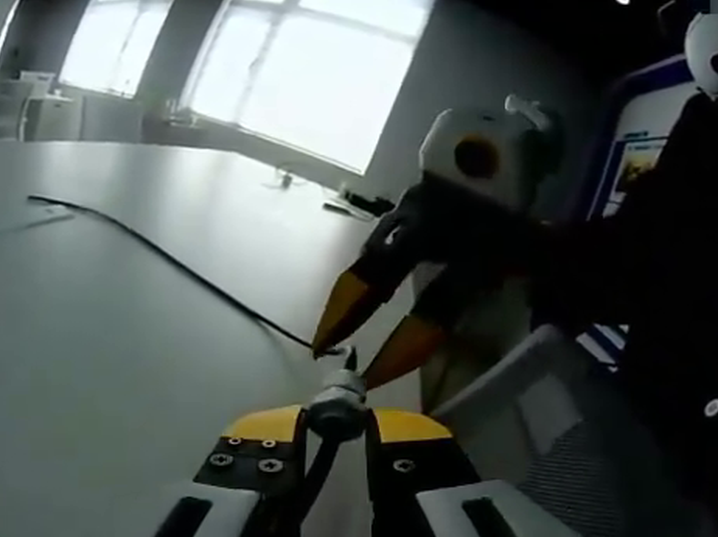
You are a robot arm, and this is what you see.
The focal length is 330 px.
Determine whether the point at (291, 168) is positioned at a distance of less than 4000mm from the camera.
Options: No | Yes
Yes
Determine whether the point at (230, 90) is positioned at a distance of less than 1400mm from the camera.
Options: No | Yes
No
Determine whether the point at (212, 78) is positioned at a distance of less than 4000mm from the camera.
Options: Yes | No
Yes
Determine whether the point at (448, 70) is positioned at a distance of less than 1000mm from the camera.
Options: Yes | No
No
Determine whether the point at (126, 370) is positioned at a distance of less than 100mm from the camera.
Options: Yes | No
No
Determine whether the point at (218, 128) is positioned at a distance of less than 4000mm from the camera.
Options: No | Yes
Yes
